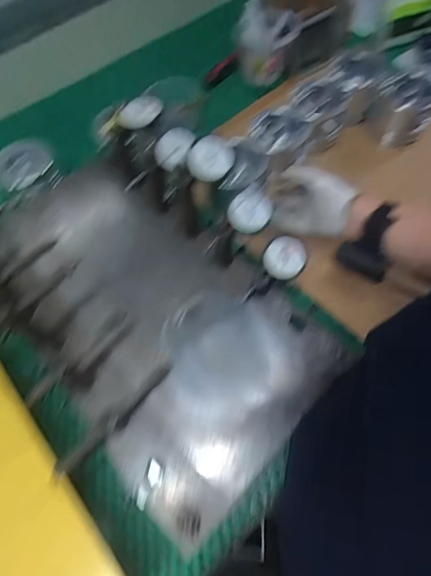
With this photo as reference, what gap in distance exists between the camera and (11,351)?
454 millimetres

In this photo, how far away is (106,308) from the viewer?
43.0cm

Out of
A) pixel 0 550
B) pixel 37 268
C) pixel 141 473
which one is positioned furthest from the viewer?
pixel 0 550

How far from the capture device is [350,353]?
398 millimetres

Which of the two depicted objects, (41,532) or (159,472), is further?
(41,532)

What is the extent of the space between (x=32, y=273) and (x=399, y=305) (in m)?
0.49

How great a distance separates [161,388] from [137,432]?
0.05 meters

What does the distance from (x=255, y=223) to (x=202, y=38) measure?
0.60 meters

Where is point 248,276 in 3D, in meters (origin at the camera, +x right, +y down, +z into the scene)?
(0.045, -0.016, 0.466)

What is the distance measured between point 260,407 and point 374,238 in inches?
10.75

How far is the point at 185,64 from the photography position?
0.91m

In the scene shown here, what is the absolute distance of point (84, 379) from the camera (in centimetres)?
40.4

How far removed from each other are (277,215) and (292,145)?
194 millimetres

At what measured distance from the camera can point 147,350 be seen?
1.379 ft

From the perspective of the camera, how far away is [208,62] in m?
0.89

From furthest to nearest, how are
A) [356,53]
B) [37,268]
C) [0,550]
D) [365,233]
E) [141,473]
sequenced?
[356,53] → [0,550] → [365,233] → [37,268] → [141,473]

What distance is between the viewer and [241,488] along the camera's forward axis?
0.35m

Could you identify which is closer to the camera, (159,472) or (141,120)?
(159,472)

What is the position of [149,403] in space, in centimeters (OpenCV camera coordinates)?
(-7.6, 13.4, 39.6)

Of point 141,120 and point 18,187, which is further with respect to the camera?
point 18,187

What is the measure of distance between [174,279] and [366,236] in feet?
0.90

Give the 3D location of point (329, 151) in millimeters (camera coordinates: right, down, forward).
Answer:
(251, -301, 753)

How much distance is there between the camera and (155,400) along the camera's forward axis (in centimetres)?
39.9
